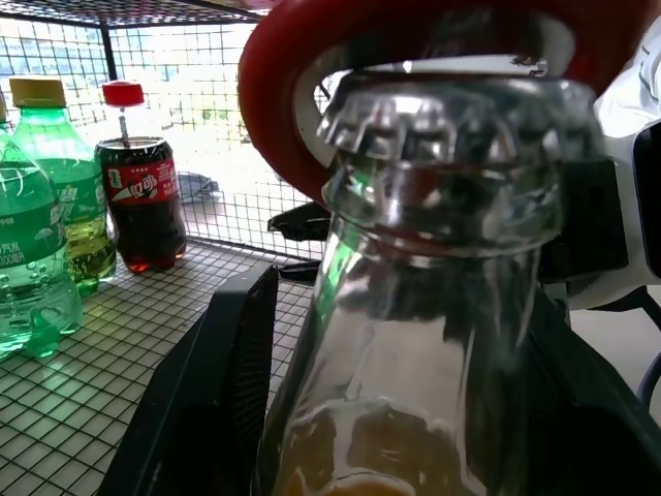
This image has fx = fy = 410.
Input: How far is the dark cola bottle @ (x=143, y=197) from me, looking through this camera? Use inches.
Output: About 13.1 inches.
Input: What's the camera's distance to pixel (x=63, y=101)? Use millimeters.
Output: About 282 millimeters.
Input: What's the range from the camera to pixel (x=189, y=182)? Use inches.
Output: About 20.5 inches.
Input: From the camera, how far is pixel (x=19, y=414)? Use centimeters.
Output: About 21.8 centimeters.
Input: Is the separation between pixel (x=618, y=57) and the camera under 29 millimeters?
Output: No.
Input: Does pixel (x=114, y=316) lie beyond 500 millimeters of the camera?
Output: No.
